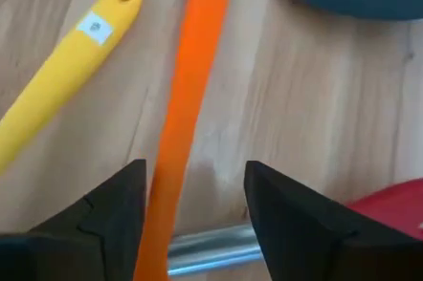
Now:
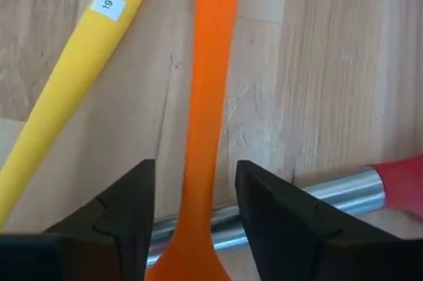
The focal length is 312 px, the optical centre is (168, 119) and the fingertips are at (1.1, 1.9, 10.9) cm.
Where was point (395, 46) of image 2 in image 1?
[342, 108]
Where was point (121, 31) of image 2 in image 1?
[104, 54]
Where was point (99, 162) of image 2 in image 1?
[61, 179]
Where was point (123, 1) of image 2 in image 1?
[111, 27]
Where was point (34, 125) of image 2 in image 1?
[4, 131]
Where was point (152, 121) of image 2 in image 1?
[121, 146]
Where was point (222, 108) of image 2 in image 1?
[192, 139]
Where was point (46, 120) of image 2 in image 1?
[16, 128]
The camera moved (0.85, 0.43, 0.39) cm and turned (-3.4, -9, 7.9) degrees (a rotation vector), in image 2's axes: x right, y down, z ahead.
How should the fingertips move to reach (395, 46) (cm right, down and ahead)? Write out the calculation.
Same point in image 1: (342, 108)
Lens distortion: small
Corrected for the turn = (342, 108) rotated by (3.4, 9, -7.9) degrees = (409, 57)
Disparity in x = 409 - 395 = 14 px
Pixels from centre = 409 - 168 = 241 px
Depth = (focal length · move right - pixels from centre · move ahead) / disparity = (312 · 0.85 - 241 · 0.39) / 14 = (265.2 - 93.99) / 14 = 171.21 / 14 = 12.2 cm
Right of the camera = (x - centre x) · depth / focal length = (395 - 168) · 12.2 / 312 = 8.9 cm
Down from the camera = (y - centre y) · depth / focal length = (46 - 119) · 12.2 / 312 = -2.9 cm
From the fingertips = (right, down, depth) - fingertips = (8.9, -2.9, 12.2) - (1.1, 1.9, 10.9) = (7.8, -4.8, 1.3) cm
Would the fingertips close on that exact spot? no
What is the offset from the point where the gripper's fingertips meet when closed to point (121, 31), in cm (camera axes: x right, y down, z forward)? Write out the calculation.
Same point in image 1: (104, 54)
Lens distortion: small
Corrected for the turn = (104, 54) rotated by (3.4, 9, -7.9) degrees = (144, 42)
Disparity in x = 144 - 121 = 23 px
Pixels from centre = 144 - 168 = -24 px
Depth = (focal length · move right - pixels from centre · move ahead) / disparity = (312 · 0.85 - (-24) · 0.39) / 23 = (265.2 - (-9.36)) / 23 = 274.56 / 23 = 11.9 cm
Right of the camera = (x - centre x) · depth / focal length = (121 - 168) · 11.9 / 312 = -1.8 cm
Down from the camera = (y - centre y) · depth / focal length = (31 - 119) · 11.9 / 312 = -3.4 cm
From the fingertips = (right, down, depth) - fingertips = (-1.8, -3.4, 11.9) - (1.1, 1.9, 10.9) = (-2.9, -5.3, 1.0) cm
Would the fingertips close on that exact spot? no
